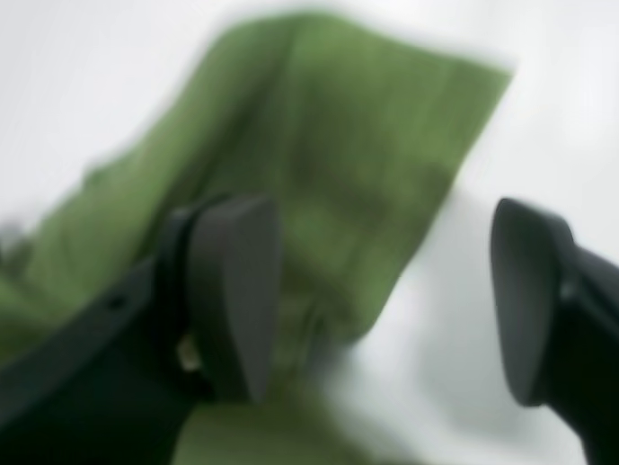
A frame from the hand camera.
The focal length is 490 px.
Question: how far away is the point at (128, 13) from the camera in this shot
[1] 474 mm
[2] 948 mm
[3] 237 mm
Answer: [3] 237 mm

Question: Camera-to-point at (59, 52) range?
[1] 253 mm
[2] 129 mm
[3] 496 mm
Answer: [1] 253 mm

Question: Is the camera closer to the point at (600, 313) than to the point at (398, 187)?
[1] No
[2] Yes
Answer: [2] Yes

